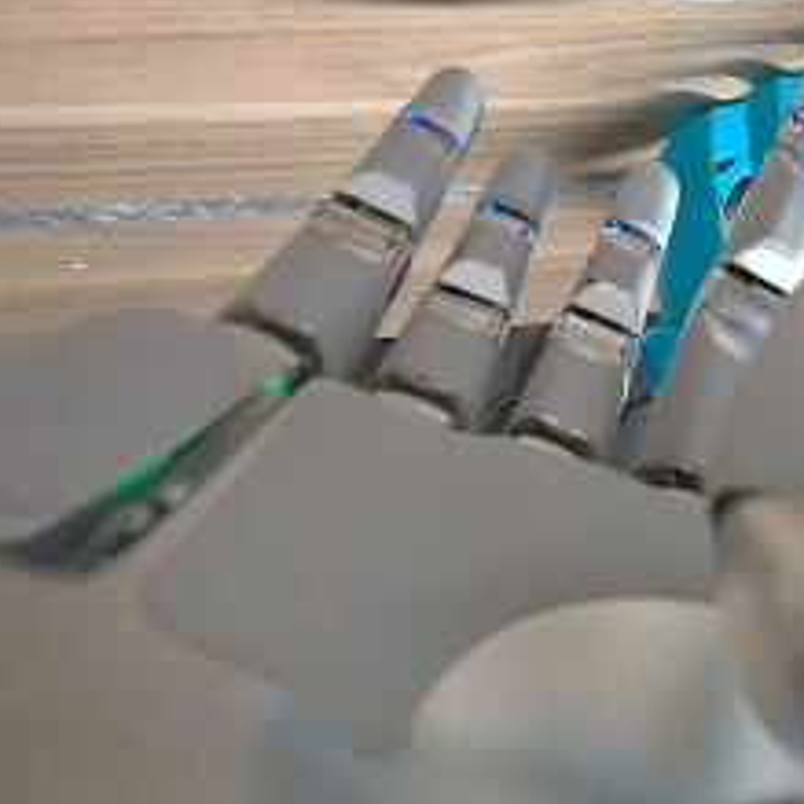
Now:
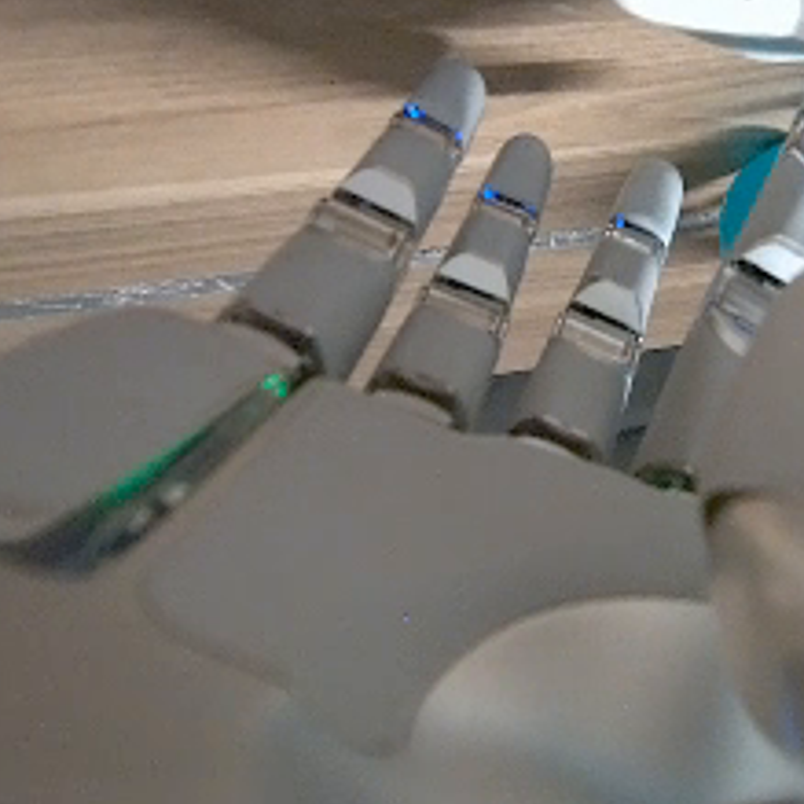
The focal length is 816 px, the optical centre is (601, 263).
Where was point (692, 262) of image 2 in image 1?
hidden
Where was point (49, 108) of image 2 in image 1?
[48, 23]
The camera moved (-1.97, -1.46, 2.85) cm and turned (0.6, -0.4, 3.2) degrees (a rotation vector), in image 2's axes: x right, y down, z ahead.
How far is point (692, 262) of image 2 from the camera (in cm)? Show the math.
Same point in image 1: hidden, so can't triangulate
Depth by eye ≈ 39.2 cm
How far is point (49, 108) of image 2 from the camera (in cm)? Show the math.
Same point in image 1: (48, 23)
Lens distortion: small, but non-square pixels can throw off triangulation
Depth by eye ≈ 17.9 cm
